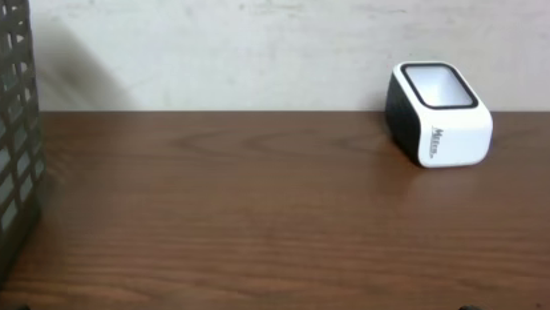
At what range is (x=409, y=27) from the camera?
599 millimetres

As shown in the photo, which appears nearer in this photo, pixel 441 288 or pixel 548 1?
pixel 441 288

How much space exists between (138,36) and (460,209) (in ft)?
1.429

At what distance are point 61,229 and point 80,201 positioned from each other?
4.4cm

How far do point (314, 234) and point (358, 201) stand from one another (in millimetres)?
73

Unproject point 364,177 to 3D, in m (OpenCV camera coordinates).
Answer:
(0.097, 0.025, 0.483)

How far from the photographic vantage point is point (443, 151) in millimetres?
502

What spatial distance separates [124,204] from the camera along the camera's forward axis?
1.355ft

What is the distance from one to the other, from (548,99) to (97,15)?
655 millimetres

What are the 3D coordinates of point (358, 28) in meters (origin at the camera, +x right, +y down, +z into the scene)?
(0.108, -0.167, 0.591)

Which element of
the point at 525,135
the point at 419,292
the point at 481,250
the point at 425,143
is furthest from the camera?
the point at 525,135

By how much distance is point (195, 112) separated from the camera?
24.17 inches

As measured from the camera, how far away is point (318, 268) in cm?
35.3

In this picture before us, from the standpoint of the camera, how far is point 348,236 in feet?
1.286

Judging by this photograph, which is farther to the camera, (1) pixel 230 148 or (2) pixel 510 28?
(2) pixel 510 28

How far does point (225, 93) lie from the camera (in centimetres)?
61.2

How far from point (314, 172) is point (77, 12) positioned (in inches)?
14.17

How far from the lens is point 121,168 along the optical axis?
47.1 cm

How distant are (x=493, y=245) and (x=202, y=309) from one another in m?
0.262

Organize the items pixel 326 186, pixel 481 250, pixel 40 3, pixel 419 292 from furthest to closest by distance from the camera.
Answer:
1. pixel 40 3
2. pixel 326 186
3. pixel 481 250
4. pixel 419 292

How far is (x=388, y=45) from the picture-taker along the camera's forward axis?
0.607 meters

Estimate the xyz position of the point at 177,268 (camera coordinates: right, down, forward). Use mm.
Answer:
(-80, 92, 341)

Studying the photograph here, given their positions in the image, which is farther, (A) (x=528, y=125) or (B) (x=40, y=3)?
(A) (x=528, y=125)
